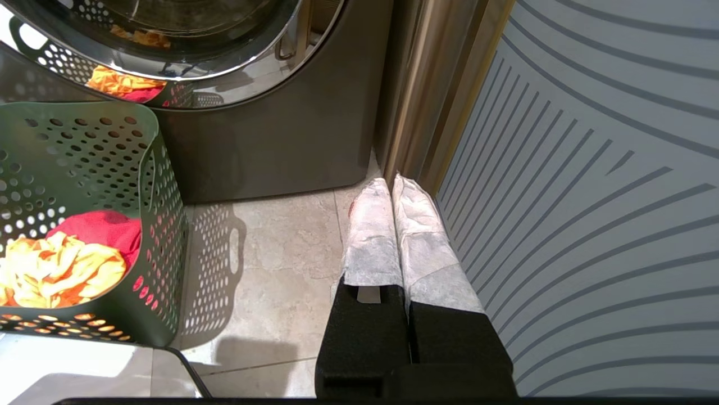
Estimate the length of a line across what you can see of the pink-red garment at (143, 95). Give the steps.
Actual span ≈ 5.9 cm
Edge pixels: (123, 98), (157, 94)
Span in the image = √((157 - 123)² + (98 - 94)²) = 34 px
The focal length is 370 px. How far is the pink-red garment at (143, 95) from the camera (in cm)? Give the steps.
Distance from the camera = focal length × actual span / span in the image = 370 × 5.9 / 34 = 64.2 cm
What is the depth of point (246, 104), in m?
0.657
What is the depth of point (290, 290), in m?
0.770
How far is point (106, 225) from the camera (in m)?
0.645
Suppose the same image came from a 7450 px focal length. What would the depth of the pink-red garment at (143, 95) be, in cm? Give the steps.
Distance from the camera = focal length × actual span / span in the image = 7450 × 5.9 / 34 = 1292.8 cm
